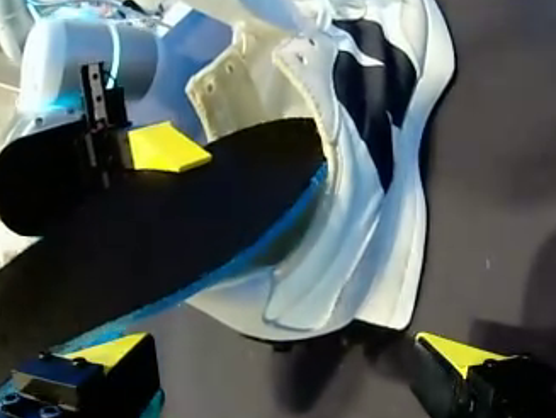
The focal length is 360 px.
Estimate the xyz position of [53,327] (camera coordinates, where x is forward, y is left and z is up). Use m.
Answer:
(0.096, 0.073, -0.039)

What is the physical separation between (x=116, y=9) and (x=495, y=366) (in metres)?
4.142

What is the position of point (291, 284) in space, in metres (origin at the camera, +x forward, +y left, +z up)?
(0.147, -0.006, -0.031)

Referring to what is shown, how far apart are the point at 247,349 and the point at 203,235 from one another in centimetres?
20.2

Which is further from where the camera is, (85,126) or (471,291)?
(85,126)

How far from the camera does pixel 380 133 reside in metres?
0.165

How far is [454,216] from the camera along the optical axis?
179 millimetres

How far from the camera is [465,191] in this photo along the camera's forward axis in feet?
0.580

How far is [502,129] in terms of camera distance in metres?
0.164

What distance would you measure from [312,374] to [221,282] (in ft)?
0.426

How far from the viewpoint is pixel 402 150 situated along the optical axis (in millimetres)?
181

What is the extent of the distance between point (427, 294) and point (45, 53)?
1.117 feet

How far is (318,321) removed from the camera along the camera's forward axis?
0.160 metres

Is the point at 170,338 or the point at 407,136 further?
the point at 170,338

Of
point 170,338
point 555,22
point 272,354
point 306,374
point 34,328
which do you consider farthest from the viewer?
point 170,338

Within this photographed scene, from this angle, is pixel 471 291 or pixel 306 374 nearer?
pixel 471 291

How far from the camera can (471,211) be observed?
0.564 feet

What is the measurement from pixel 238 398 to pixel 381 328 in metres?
0.157

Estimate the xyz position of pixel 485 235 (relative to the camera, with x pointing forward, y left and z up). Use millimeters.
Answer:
(163, -106, -14)

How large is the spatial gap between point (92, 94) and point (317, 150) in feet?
0.512

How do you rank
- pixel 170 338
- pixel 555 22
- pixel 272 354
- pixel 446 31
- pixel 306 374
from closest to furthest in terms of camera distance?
pixel 555 22
pixel 446 31
pixel 306 374
pixel 272 354
pixel 170 338

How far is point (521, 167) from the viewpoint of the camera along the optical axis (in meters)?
0.153

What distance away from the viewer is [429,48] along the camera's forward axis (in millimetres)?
182
